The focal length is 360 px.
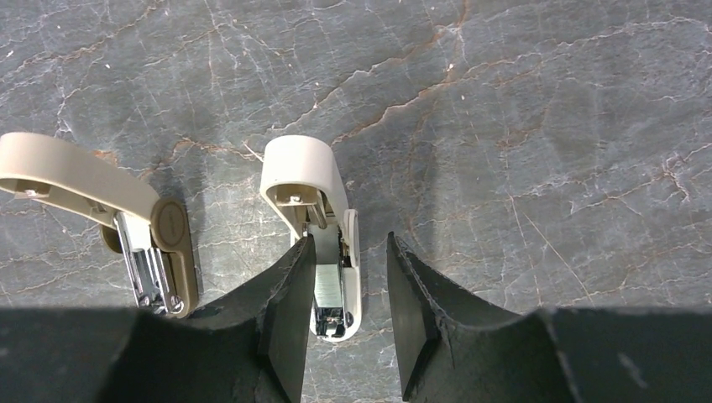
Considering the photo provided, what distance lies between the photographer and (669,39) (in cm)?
15.2

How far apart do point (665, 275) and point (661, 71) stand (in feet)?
0.301

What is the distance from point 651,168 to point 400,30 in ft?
0.418

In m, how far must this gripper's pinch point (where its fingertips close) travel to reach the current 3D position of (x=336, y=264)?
0.014

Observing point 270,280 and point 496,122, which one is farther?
point 496,122

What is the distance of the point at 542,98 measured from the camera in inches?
6.28

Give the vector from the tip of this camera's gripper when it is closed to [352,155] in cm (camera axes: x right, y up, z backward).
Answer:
(0.1, 3.9, -2.1)

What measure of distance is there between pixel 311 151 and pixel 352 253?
0.060m

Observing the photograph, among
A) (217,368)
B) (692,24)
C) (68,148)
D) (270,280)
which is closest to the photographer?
(217,368)

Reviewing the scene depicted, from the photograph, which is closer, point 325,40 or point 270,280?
point 270,280

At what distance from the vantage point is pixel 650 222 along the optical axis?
6.45 inches

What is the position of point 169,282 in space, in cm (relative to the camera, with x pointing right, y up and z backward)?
(-8.9, -3.8, -17.3)

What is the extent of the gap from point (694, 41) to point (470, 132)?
97 millimetres

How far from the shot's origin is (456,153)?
16.6cm

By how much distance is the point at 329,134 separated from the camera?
17.0 centimetres

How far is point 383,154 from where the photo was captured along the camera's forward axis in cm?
16.9

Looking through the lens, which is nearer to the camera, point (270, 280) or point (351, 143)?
point (270, 280)

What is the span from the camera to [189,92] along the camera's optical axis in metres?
0.172

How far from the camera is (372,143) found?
169 mm

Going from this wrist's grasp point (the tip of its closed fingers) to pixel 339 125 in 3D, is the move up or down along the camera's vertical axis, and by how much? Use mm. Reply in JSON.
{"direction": "up", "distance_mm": 53}

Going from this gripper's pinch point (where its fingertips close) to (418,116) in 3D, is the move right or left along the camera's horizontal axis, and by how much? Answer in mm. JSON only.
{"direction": "right", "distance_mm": 31}

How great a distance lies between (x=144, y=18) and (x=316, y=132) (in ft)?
0.317

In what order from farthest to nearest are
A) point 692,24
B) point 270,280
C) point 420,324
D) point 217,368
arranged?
point 692,24 → point 270,280 → point 420,324 → point 217,368

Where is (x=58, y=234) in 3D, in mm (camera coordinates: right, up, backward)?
(-156, -17, -190)

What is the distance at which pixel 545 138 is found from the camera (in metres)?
0.162

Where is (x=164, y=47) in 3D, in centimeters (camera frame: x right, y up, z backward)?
(-9.0, 7.3, -17.0)

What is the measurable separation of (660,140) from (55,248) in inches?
11.79
